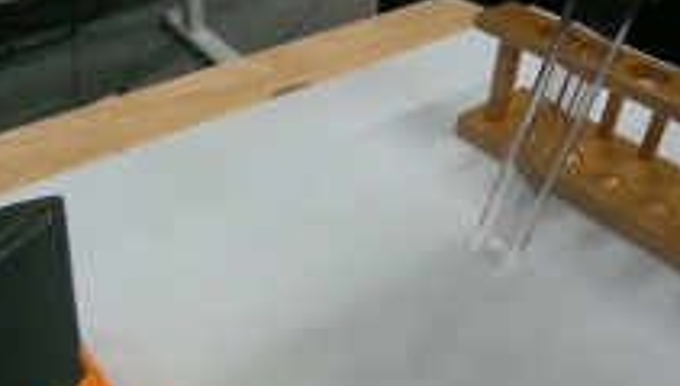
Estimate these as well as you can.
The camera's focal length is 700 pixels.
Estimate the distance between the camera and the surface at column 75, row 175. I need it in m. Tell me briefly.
0.415 m.
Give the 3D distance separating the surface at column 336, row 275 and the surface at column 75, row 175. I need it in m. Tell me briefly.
Roughly 0.174 m in a straight line.
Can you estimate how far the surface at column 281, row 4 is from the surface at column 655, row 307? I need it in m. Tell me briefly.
They're about 1.959 m apart.
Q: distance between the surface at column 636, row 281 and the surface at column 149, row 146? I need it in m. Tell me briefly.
It comes to 0.295 m.
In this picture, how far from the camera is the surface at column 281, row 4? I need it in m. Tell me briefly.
Approximately 2.168 m.
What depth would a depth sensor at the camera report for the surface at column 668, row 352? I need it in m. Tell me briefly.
The depth is 0.323 m.
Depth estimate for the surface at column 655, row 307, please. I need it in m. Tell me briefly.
Close to 0.347 m.
